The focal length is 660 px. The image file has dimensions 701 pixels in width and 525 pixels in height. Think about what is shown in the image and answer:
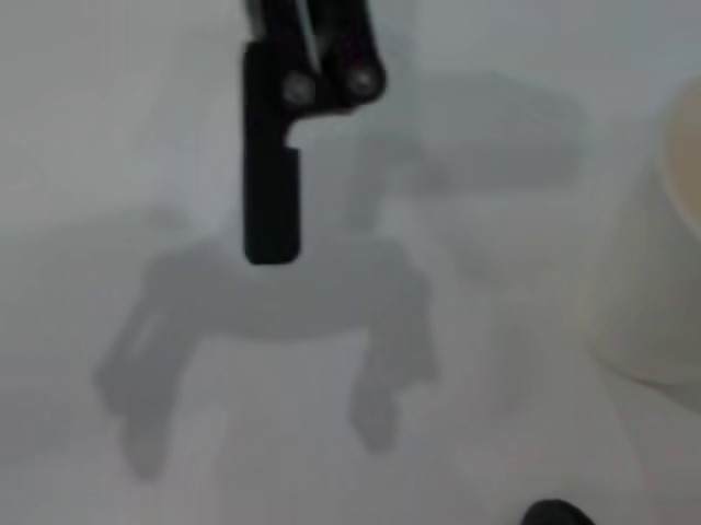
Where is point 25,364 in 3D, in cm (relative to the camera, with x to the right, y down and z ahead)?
(-10.8, 3.3, 21.8)

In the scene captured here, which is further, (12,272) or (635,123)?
(635,123)

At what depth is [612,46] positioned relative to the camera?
31.7 cm

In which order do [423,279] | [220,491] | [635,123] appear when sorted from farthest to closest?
[635,123] > [423,279] > [220,491]

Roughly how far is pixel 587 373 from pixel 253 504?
12.5cm

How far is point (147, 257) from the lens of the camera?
0.241 meters

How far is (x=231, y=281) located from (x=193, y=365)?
0.034m

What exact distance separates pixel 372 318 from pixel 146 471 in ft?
0.296

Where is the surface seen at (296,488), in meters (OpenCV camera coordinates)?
(-0.020, 0.071, 0.211)

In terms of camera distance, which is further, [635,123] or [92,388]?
[635,123]

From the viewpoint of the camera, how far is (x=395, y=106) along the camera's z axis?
0.286m

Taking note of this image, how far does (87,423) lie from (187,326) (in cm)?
4.4

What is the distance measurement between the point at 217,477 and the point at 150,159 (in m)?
0.125

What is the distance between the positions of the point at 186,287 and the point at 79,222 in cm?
4.7

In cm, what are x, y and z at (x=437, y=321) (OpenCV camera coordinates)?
(2.9, 2.1, 24.3)

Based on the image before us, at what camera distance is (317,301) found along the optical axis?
0.790 feet

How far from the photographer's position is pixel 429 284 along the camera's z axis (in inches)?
9.81

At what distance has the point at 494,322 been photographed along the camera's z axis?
245 millimetres

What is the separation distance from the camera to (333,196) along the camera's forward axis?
0.262 meters

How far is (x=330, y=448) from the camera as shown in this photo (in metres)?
0.218

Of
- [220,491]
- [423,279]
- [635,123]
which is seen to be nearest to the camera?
[220,491]

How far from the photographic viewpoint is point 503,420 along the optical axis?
0.750ft

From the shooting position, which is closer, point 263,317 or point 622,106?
point 263,317
